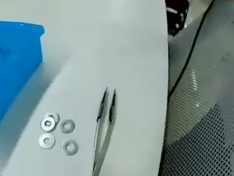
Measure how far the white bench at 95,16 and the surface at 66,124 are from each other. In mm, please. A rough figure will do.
251 mm.
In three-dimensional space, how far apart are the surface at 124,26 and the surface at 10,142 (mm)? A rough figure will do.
285 mm.
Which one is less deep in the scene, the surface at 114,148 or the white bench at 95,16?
The surface at 114,148.
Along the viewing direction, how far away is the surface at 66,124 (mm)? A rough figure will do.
162 mm.
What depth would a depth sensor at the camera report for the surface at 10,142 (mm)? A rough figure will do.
134 mm.
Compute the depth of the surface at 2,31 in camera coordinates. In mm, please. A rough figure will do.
189 mm.
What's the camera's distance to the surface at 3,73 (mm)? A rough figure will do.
132 mm.
